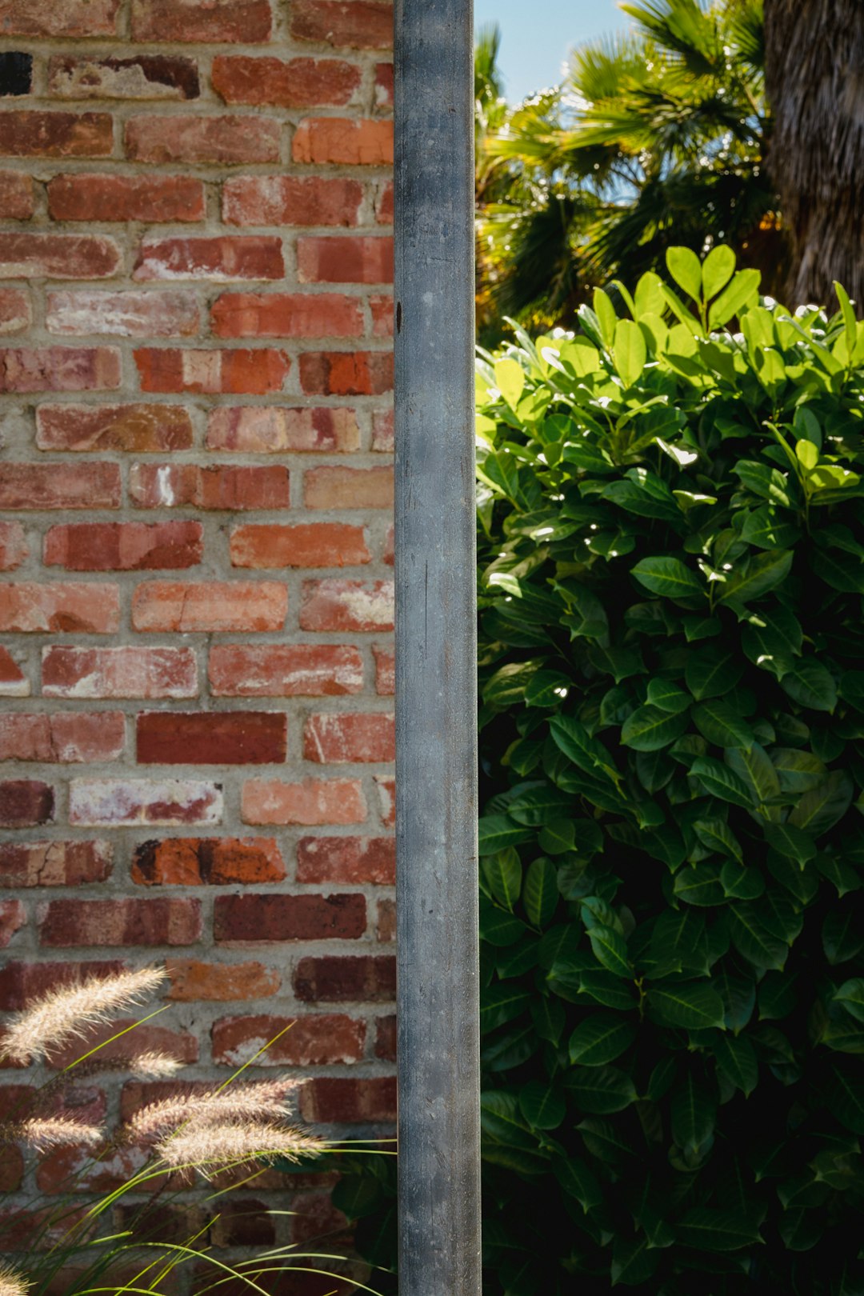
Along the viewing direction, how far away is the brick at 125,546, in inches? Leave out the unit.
72.9

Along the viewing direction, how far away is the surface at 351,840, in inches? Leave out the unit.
73.1

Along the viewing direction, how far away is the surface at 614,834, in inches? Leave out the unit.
72.9

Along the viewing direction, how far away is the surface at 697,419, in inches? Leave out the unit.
77.2

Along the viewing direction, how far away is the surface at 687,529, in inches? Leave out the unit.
73.5

